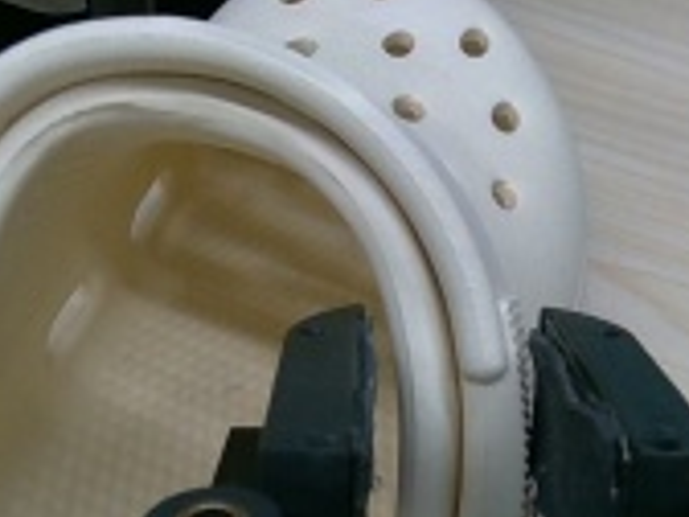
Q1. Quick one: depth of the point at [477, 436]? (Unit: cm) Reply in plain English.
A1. In camera coordinates, the point at [477, 436] has a depth of 9.3 cm.

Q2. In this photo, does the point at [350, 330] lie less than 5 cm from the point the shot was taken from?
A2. No

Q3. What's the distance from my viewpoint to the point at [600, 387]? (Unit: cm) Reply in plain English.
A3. The z-distance from the camera to the point at [600, 387] is 8.5 cm.

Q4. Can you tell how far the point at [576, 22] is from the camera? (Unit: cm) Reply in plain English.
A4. The point at [576, 22] sits 31.8 cm from the camera.

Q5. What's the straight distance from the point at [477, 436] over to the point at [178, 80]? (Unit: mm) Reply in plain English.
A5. As the crow flies, the point at [477, 436] to the point at [178, 80] is 56 mm.

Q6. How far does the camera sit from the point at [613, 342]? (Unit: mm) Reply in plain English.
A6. The z-distance from the camera to the point at [613, 342] is 96 mm.

